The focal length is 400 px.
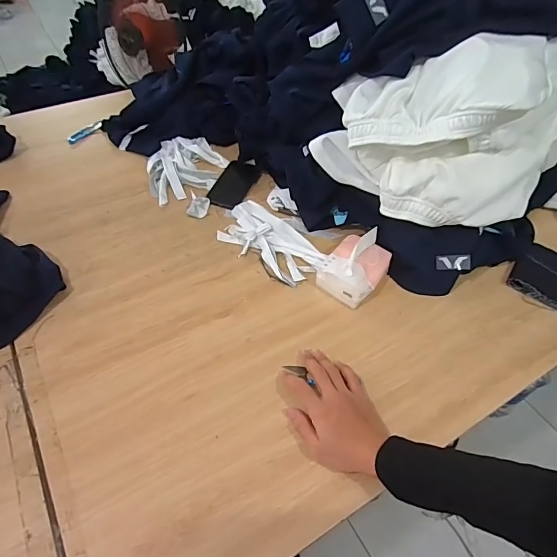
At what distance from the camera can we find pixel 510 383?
2.113 feet

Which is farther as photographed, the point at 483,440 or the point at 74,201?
the point at 483,440

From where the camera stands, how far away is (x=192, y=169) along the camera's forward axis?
92.5cm

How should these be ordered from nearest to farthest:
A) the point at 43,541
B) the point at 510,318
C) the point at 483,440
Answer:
the point at 43,541 → the point at 510,318 → the point at 483,440

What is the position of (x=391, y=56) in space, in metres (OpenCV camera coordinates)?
(0.192, -0.380, 0.703)

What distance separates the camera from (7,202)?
849 millimetres

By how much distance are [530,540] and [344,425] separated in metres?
0.220

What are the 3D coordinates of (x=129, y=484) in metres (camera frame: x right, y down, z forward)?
(-0.196, 0.270, 0.509)

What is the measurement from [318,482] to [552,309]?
1.777 feet

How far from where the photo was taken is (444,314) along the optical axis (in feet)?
2.358

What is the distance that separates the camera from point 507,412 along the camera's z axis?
4.851 feet

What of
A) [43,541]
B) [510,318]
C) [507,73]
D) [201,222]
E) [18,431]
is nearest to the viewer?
[43,541]

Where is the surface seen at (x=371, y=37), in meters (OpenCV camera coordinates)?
(0.158, -0.412, 0.702)

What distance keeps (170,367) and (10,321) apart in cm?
27.5

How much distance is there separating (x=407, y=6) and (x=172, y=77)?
0.597 meters

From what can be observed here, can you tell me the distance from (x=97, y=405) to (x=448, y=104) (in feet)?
2.320

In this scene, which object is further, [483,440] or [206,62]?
[483,440]

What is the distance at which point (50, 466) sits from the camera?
1.705 feet

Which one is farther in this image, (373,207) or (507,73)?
(373,207)

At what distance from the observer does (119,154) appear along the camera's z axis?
979mm

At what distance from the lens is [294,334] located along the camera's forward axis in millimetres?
675

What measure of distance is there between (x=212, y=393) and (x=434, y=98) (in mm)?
585

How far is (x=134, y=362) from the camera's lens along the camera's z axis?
61.4cm
